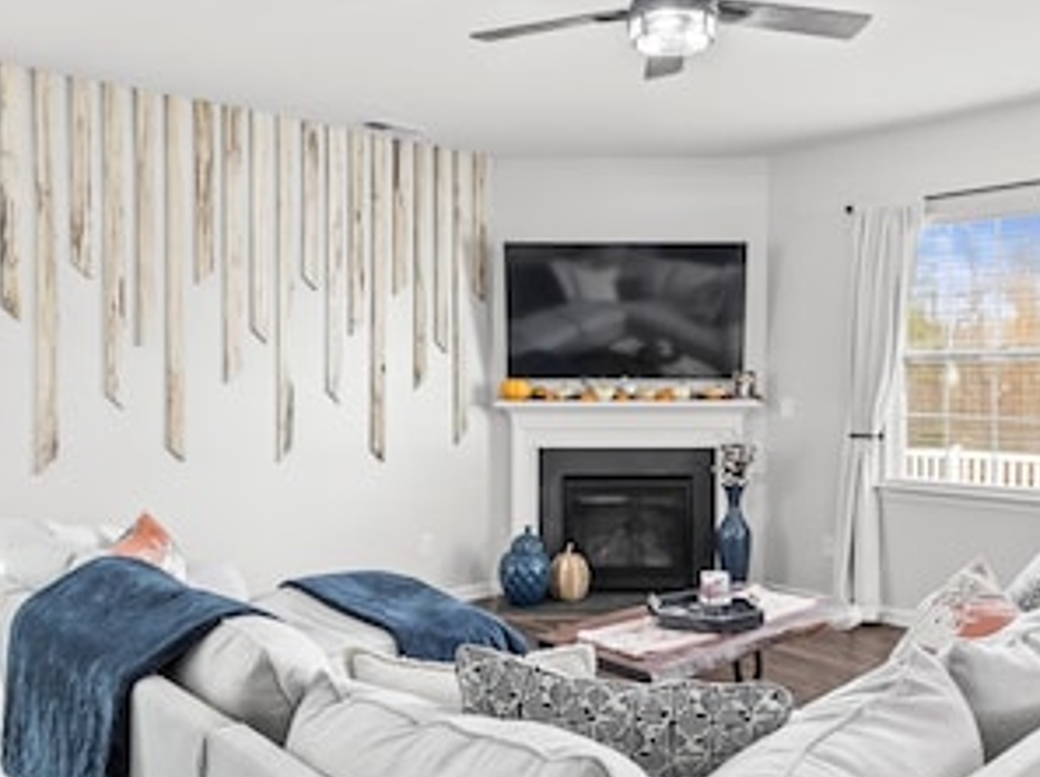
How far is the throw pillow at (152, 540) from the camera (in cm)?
328.4
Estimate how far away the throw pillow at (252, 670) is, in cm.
168.2
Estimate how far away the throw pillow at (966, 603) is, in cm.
236.3
